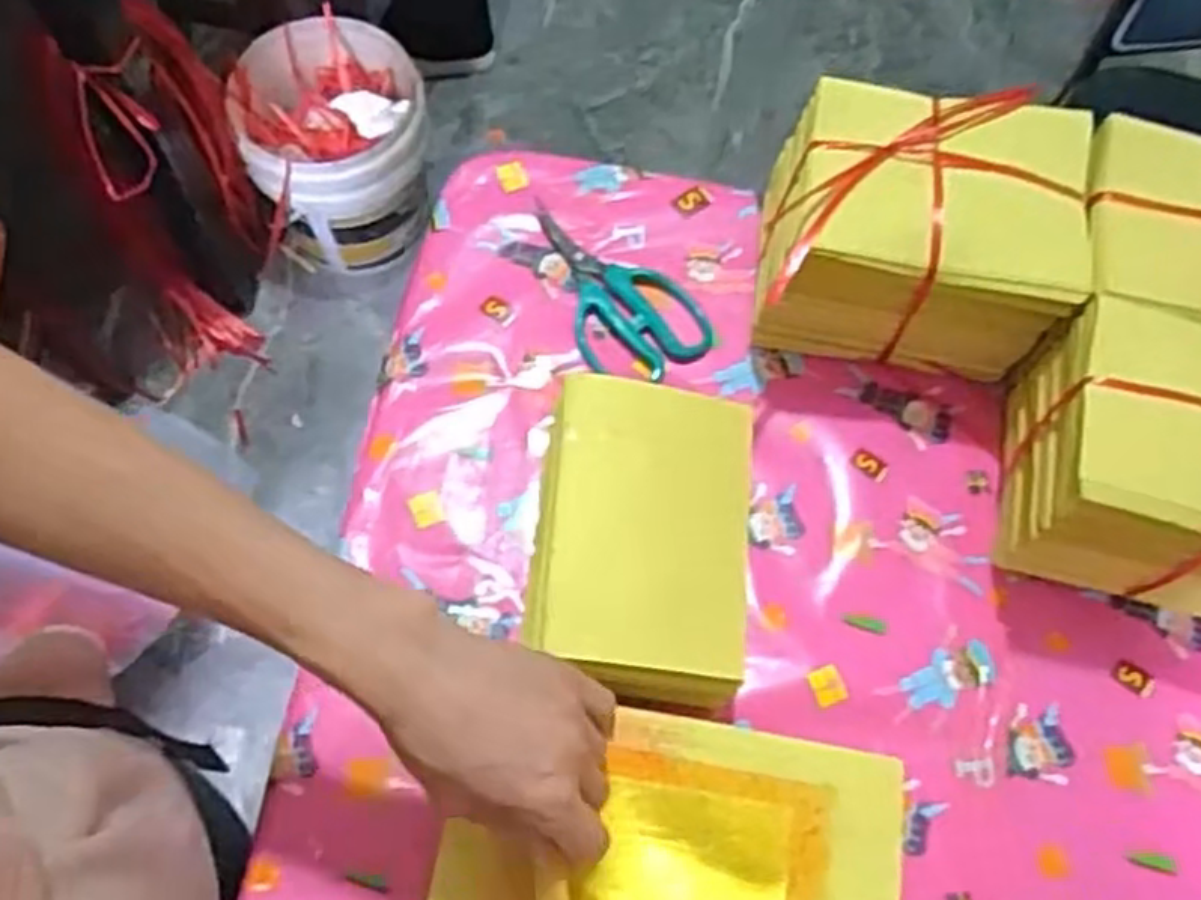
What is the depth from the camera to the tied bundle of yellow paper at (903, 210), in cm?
62.9
